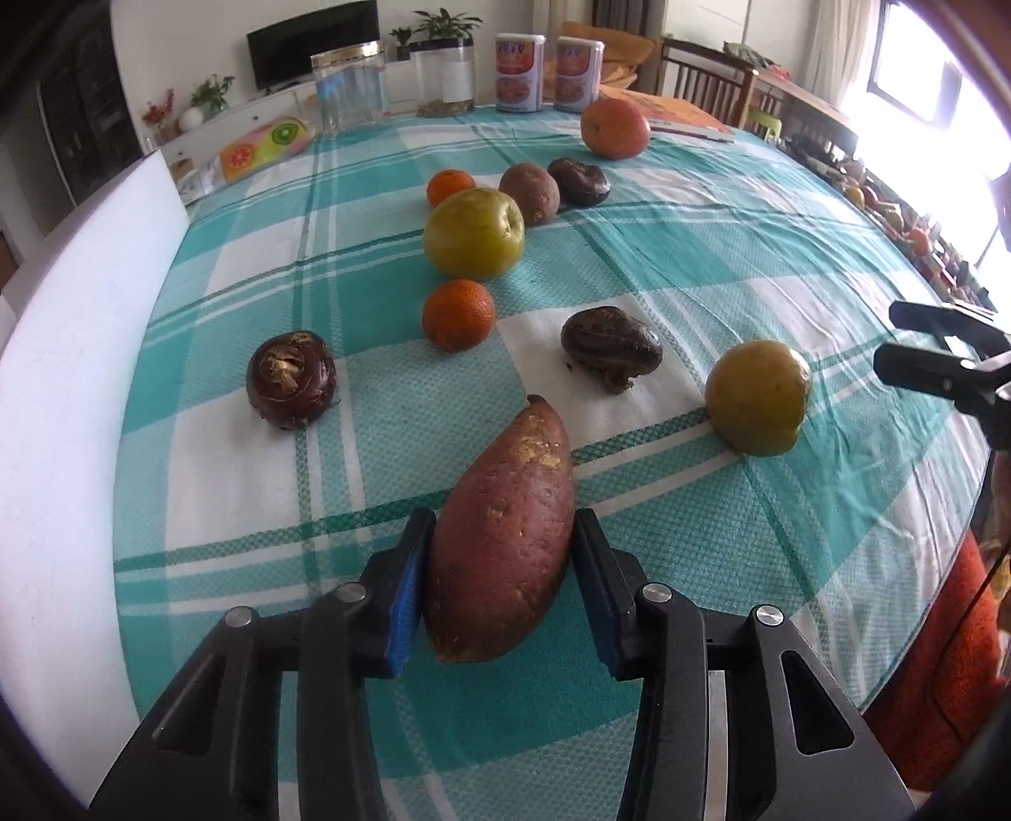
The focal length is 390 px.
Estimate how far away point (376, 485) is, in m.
0.140
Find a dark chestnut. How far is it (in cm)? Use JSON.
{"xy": [289, 374], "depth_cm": 14.1}
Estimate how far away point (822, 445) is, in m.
0.148
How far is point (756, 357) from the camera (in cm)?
12.5
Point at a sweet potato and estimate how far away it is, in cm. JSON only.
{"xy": [500, 540], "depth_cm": 9.4}
